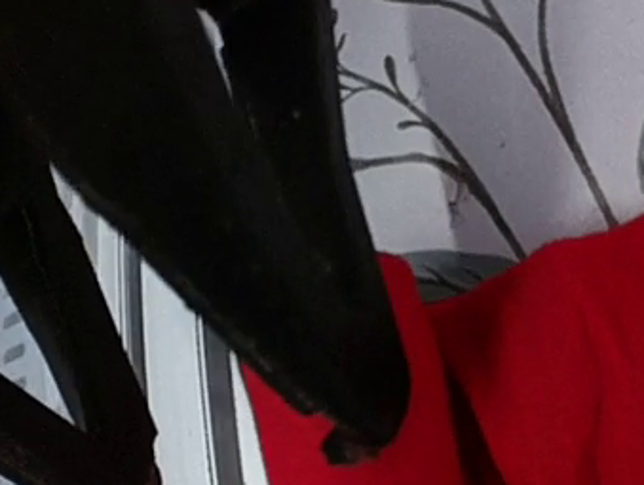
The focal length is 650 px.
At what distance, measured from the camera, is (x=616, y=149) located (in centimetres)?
9.3

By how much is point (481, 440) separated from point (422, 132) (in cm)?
5.6

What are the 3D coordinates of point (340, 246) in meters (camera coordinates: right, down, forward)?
(0.002, 0.000, 0.080)

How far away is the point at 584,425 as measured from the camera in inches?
3.32

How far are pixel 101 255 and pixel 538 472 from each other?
0.131 meters

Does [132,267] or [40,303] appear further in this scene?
[132,267]

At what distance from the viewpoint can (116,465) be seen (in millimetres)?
95

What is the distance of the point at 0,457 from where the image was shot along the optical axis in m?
0.080

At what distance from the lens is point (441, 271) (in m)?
0.108

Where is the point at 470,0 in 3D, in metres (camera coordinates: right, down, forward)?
(0.027, -0.046, 0.116)

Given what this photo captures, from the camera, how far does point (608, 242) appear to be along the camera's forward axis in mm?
88

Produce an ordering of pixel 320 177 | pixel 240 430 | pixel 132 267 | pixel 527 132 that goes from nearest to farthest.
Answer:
pixel 320 177 < pixel 527 132 < pixel 240 430 < pixel 132 267

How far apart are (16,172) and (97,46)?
70mm

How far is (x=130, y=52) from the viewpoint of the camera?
0.153 ft

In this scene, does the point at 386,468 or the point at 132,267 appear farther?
the point at 132,267

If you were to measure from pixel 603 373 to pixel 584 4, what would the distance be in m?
0.063

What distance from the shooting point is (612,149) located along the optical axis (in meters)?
0.093

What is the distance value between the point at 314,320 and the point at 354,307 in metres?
0.014

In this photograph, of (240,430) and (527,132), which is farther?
(240,430)

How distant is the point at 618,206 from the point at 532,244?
0.049 ft

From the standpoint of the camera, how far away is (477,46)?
0.113 meters

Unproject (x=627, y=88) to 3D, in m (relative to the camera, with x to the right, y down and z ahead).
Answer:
(0.048, -0.025, 0.093)

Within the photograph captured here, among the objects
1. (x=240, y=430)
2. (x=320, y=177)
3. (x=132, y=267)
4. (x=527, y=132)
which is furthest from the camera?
(x=132, y=267)
